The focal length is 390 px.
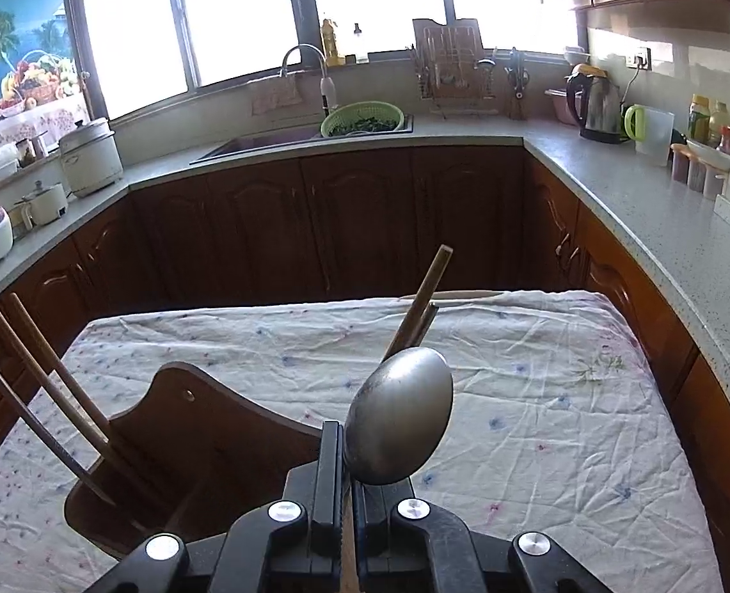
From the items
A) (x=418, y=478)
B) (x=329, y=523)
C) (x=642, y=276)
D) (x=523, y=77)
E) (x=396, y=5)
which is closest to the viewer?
(x=329, y=523)

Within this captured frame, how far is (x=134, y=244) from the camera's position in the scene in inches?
54.00

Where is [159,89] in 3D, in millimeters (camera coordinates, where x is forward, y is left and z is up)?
(1783, 1124, 1204)

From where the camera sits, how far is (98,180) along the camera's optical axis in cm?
136.4

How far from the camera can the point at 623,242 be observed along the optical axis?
52.7 cm

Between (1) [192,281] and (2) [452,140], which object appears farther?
(1) [192,281]

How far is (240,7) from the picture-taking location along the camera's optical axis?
1540 mm

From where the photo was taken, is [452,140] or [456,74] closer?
[452,140]

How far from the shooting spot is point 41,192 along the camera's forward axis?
3.509 feet

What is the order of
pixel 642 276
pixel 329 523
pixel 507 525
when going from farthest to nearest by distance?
pixel 642 276
pixel 507 525
pixel 329 523

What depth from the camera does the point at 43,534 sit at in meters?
0.235

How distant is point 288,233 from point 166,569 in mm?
1375

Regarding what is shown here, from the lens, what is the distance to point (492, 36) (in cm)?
147.5

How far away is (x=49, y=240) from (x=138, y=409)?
46.90 inches

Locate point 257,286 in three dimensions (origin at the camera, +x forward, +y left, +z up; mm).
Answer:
(1520, 423, 44)

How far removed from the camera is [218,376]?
1.367 ft

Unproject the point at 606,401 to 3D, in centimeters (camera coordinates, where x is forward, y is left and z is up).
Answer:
(32.2, -23.7, -9.6)

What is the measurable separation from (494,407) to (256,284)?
130.6cm

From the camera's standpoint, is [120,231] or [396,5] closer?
[120,231]

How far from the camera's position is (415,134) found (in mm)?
1170

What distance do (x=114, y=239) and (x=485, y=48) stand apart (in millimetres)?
1679

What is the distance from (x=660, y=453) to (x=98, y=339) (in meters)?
0.733

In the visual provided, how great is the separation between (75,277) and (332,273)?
3.062 ft
